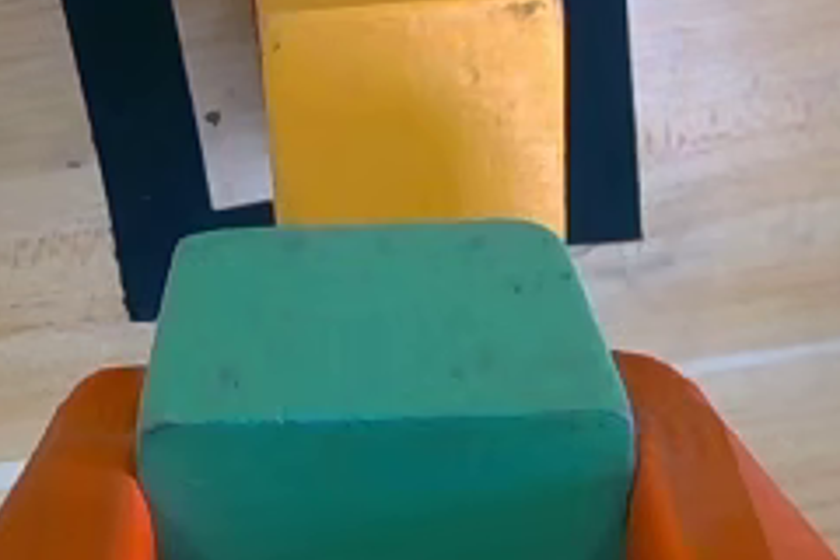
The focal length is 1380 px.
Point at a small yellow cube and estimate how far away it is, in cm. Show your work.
Location: (404, 96)
Edge pixels: (264, 78), (565, 78)
Span in the image = 565 - 264 = 301 px
Actual span ≈ 3.8 cm
Distance from the camera = focal length × actual span / span in the image = 1380 × 3.8 / 301 = 17.4 cm
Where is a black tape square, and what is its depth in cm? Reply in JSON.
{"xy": [89, 8], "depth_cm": 25.2}
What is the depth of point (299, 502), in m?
0.117
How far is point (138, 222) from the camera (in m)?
0.268
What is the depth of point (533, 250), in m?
0.135
